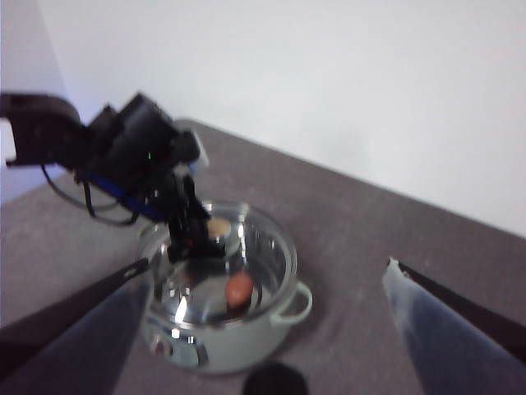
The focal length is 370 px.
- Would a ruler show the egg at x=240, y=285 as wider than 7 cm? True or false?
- false
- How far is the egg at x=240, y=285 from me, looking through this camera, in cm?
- 58.0 cm
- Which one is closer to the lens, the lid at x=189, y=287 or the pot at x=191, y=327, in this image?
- the pot
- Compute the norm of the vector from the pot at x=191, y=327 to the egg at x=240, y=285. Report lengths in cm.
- 13.2 cm
